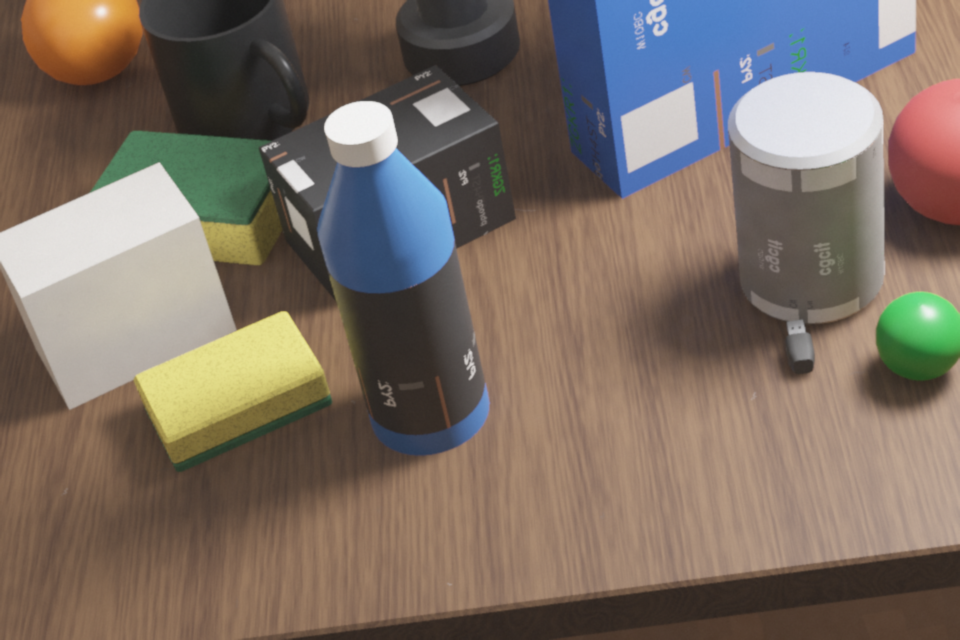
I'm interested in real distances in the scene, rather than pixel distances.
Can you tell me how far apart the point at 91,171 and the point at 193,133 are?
6.9cm

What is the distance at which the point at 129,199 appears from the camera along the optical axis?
0.989 meters

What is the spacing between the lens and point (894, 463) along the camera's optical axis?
88.6 centimetres

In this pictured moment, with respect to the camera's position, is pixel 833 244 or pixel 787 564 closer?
pixel 787 564

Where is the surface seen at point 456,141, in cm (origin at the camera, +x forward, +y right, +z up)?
(100.2, -1.3, 9.5)

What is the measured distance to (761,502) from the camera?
881 mm

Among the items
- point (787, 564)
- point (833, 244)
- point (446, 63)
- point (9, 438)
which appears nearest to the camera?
point (787, 564)

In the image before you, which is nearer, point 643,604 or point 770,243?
point 643,604

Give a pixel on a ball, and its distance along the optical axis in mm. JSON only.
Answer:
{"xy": [919, 336], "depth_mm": 892}

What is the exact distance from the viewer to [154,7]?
1.135 meters

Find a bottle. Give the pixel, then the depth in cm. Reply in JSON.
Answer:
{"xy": [399, 289], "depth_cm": 86.0}

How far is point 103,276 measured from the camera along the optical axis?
96.1cm

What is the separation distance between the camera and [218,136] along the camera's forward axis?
3.717 ft

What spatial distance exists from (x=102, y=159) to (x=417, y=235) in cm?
37.6

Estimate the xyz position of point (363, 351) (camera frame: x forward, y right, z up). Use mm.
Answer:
(896, -56, -15)

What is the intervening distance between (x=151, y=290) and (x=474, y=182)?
0.184 m

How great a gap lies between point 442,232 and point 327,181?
0.152 metres

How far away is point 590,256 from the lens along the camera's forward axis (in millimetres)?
1024

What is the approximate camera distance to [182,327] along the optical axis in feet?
3.297
